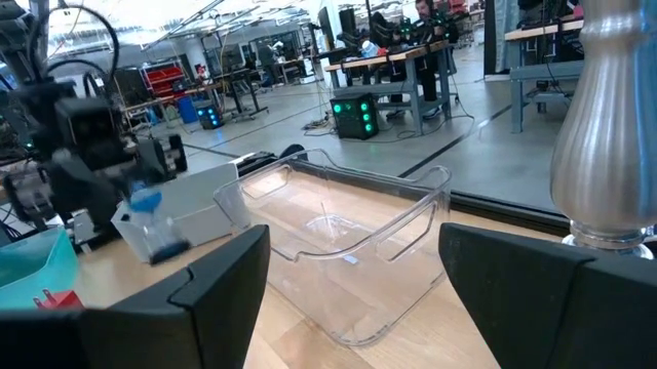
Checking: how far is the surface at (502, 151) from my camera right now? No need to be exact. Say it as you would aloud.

Two hundred fifty-eight centimetres.

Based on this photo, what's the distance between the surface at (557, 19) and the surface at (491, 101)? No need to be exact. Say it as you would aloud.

One hundred fifty-five centimetres.

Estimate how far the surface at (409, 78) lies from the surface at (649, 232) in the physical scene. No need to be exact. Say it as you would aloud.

Three hundred twenty-one centimetres.

